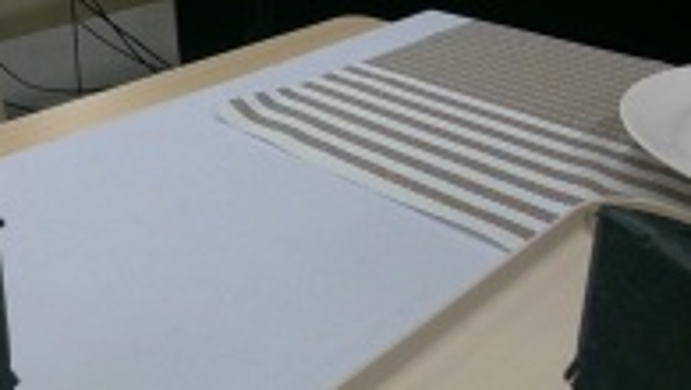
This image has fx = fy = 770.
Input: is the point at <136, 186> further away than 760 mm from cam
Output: no
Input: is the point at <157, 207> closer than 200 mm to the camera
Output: no
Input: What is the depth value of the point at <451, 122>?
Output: 520 mm from the camera.
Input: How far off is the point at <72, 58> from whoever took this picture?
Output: 1932 mm from the camera.
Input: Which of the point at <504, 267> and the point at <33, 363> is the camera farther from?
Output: Looks like the point at <504, 267>.
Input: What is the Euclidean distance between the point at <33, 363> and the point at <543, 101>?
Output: Best guess: 394 mm.
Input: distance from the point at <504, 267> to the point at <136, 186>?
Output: I'd say 205 mm.
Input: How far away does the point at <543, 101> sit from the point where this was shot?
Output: Estimated at 559 mm.
